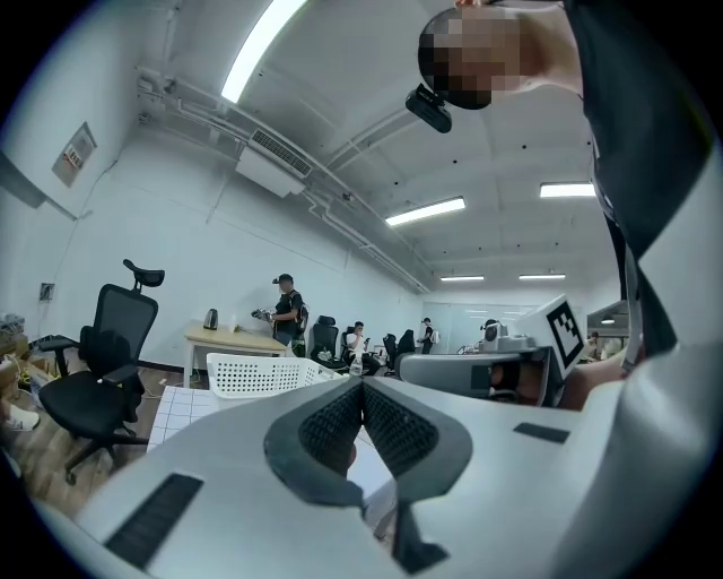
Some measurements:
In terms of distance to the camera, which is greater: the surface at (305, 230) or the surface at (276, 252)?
surface at (305, 230)
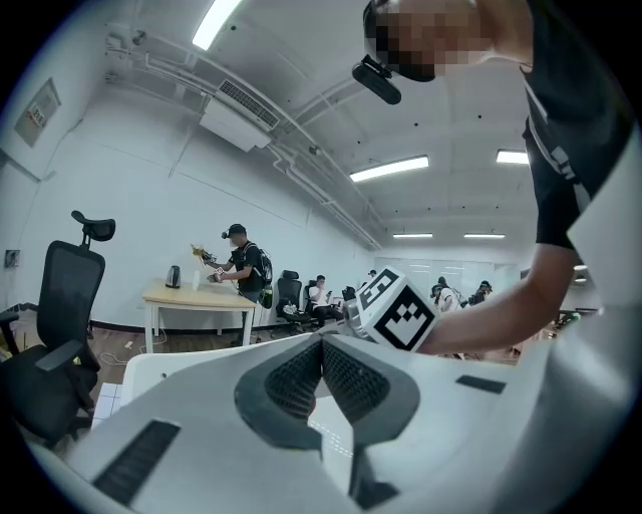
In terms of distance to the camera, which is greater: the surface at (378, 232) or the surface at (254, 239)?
surface at (378, 232)
